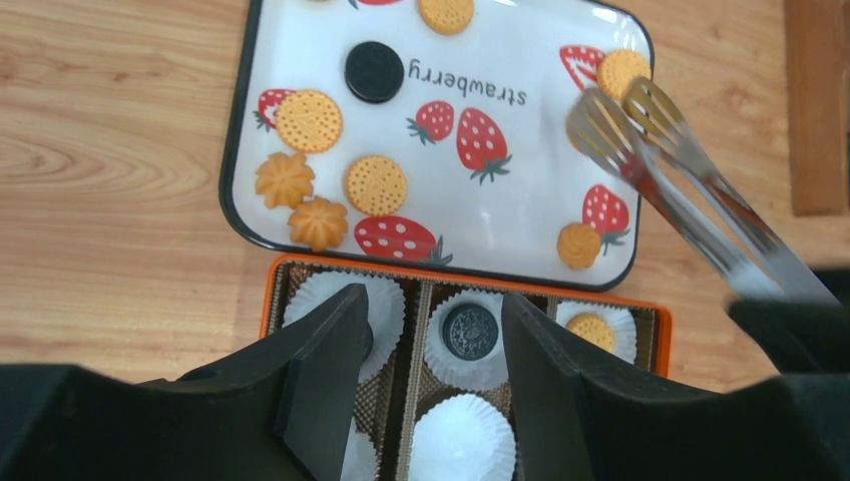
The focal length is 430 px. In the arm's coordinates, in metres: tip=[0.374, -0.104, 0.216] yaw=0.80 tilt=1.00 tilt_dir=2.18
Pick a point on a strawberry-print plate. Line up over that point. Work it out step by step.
Strawberry-print plate: at (505, 185)
Spot straight below the gripper: (360, 291)
Offset right in the picture: about 0.122 m
Offset up in the picture: about 0.094 m
Picture right, in the arm's axes = (cos(yaw), sin(yaw)) = (cos(0.80), sin(0.80)) = (0.697, 0.717)
Picture up, in the arm's axes = (-sin(yaw), cos(yaw)) = (-0.717, 0.697)
Move = offset right * picture right + offset up * picture up = 0.122 * (0.697, 0.717) + 0.094 * (-0.717, 0.697) = (0.018, 0.153) m
New position = tip + move = (0.374, -0.104) + (0.018, 0.153) = (0.392, 0.049) m
Length of the move = sqrt(0.018^2 + 0.153^2) = 0.154 m
Lined up to begin with (within 0.02 m)? 0.154 >= 0.02, so no
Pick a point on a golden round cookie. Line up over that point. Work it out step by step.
Golden round cookie: at (308, 117)
Spot straight below the gripper: (360, 291)
Offset right in the picture: about -0.046 m
Offset up in the picture: about 0.129 m
Picture right, in the arm's axes = (cos(yaw), sin(yaw)) = (cos(0.80), sin(0.80)) = (0.697, 0.717)
Picture up, in the arm's axes = (-sin(yaw), cos(yaw)) = (-0.717, 0.697)
Move = offset right * picture right + offset up * picture up = -0.046 * (0.697, 0.717) + 0.129 * (-0.717, 0.697) = (-0.125, 0.057) m
New position = tip + move = (0.374, -0.104) + (-0.125, 0.057) = (0.249, -0.047) m
Length of the move = sqrt((-0.125)^2 + 0.057^2) = 0.137 m
Lined up to begin with (within 0.02 m)? 0.137 >= 0.02, so no
